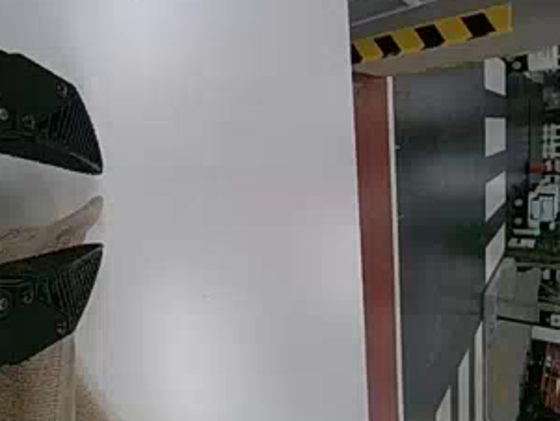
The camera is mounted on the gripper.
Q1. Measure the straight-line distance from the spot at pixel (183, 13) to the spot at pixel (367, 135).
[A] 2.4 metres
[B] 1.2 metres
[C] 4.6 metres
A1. A

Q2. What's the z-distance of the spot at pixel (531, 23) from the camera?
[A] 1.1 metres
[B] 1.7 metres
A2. B

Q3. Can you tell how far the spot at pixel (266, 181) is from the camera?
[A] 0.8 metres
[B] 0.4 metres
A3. B

